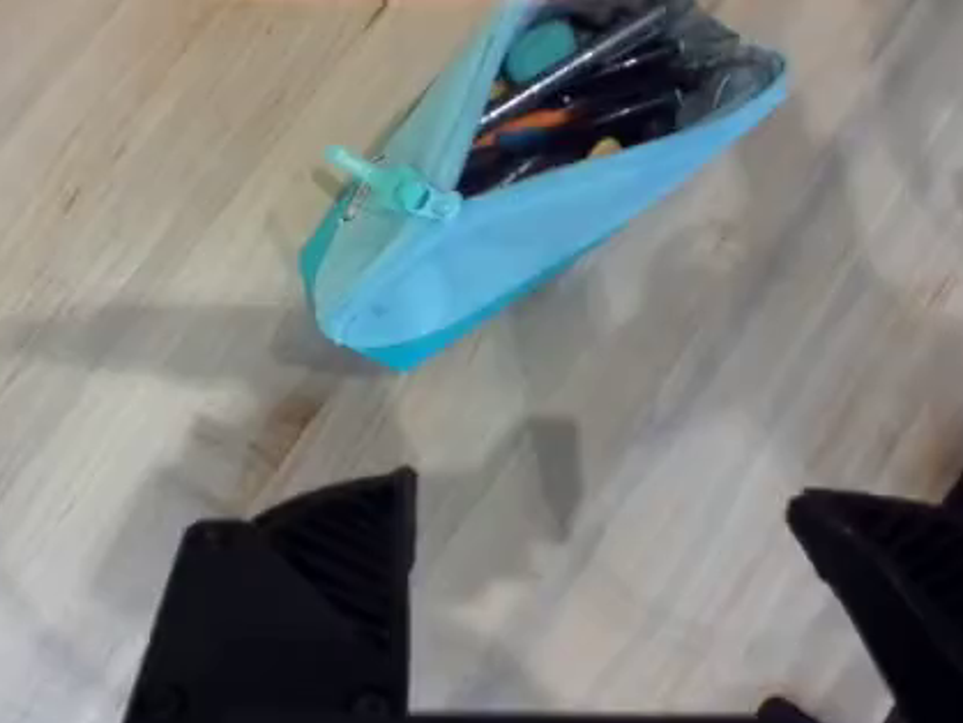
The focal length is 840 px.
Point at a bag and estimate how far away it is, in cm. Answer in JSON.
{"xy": [422, 254], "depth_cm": 32.6}
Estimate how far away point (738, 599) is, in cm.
45.1
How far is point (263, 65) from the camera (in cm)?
39.3
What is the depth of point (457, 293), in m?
0.366
